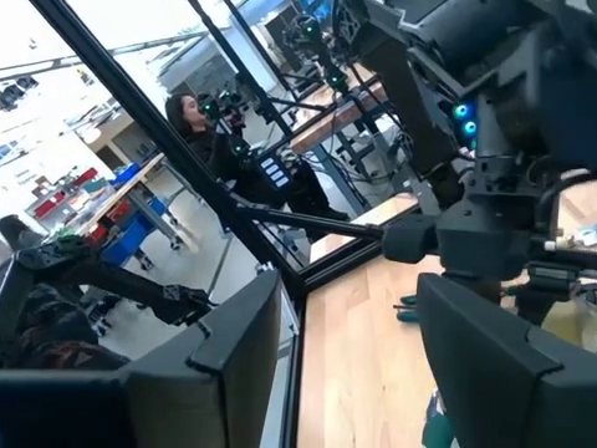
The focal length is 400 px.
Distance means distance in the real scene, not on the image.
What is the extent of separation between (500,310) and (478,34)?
212 millimetres

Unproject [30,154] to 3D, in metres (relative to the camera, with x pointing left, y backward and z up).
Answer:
(3.071, -4.720, 0.792)

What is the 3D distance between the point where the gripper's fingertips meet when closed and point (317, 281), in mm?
734

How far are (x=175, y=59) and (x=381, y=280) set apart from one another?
16.864ft

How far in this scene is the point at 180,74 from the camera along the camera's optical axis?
5.093m

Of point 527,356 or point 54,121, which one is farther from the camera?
point 54,121

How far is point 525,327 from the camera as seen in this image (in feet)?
0.236

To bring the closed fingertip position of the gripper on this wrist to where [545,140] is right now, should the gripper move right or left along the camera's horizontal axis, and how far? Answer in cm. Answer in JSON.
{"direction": "right", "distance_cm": 10.9}

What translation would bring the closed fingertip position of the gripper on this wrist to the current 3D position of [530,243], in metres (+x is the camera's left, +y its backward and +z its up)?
(-0.121, -0.120, 0.006)

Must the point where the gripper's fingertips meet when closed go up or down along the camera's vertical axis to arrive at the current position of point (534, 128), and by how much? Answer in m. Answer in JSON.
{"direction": "up", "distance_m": 0.067}

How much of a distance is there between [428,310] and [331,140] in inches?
77.33

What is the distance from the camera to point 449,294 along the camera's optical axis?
89 millimetres

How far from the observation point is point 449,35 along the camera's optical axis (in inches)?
9.55

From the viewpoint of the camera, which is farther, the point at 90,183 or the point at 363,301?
the point at 90,183

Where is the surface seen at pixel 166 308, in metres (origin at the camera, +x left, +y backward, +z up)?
(0.283, -0.877, -0.180)

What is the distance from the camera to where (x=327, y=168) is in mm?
2104

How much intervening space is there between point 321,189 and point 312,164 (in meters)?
0.160

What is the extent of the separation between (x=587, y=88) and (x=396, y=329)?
477mm

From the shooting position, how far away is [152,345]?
11.449ft

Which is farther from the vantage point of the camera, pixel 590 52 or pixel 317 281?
pixel 317 281

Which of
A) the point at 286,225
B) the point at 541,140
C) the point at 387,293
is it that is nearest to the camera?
the point at 541,140

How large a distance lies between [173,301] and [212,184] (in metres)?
0.297

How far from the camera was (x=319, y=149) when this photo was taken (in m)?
2.056

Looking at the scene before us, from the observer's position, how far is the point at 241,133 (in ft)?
7.200

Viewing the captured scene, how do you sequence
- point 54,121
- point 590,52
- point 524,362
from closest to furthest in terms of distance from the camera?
point 524,362 < point 590,52 < point 54,121

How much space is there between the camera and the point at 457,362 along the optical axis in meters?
0.082

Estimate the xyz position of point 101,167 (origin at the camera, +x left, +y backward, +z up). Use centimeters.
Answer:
(248.0, -516.9, 71.4)
